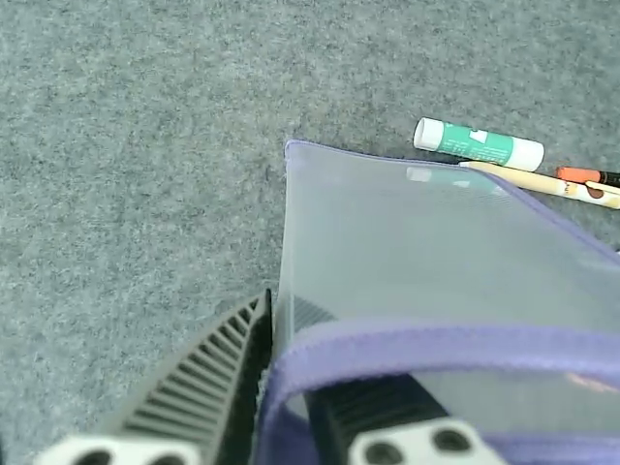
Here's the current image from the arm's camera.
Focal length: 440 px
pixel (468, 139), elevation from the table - 17 millimetres
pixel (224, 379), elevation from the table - 166 millimetres
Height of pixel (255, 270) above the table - 0 millimetres
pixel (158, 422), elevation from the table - 177 millimetres
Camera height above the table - 265 millimetres
